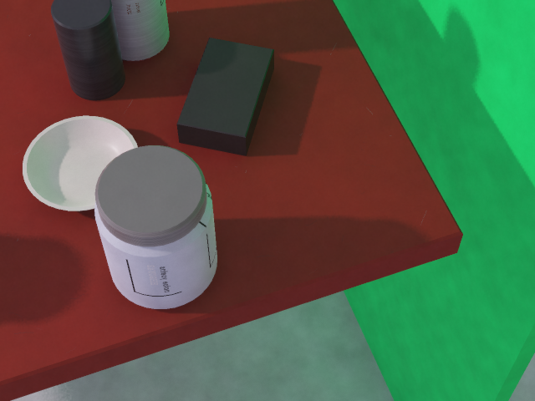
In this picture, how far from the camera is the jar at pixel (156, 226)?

approximately 571mm

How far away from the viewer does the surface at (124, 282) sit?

approximately 624mm

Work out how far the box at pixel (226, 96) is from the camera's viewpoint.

approximately 715mm

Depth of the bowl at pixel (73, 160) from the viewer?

approximately 708mm

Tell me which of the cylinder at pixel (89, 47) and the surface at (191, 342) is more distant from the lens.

the surface at (191, 342)

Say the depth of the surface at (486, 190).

approximately 870mm

